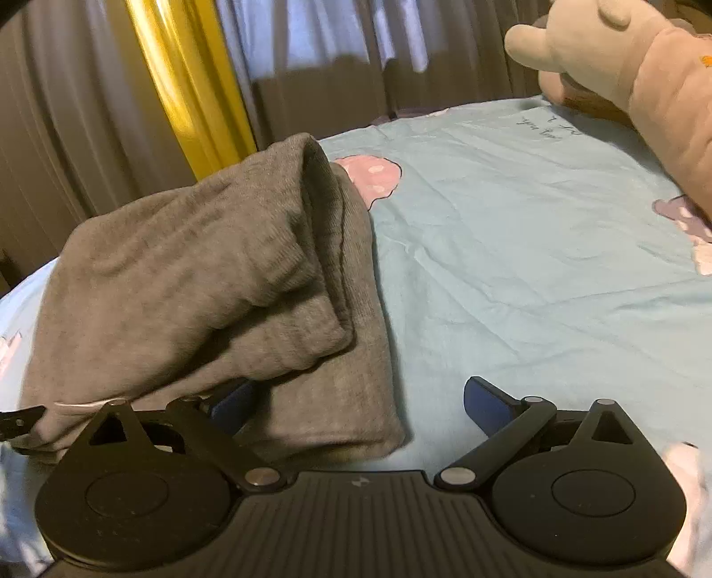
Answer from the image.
- Give me the direct distance from the bed seen at 534,249 to the pants seen at 200,276. (Unit: inches)
- 8.0 in
- Give me the direct distance from the point at 394,150 to the point at 364,365. (Unit: inches)
- 11.7 in
- Give me the direct distance from the point at 587,404 to the point at 265,27. (Unit: inches)
- 49.0 in
- Give me the direct distance from the point at 106,138 to the point at 368,85. (Unit: inches)
- 37.9 in
- What's the front-to-back distance from the point at 218,352 to the point at 368,85, relative to the camera (inches)?
- 32.8 in
- How far does the point at 587,404 lie from the point of view of this shot (inches)?
- 4.9 in
- Distance to the point at 265,27 exceeds distance to the bed seen at 534,249 by how much (inches)?
- 23.6 in
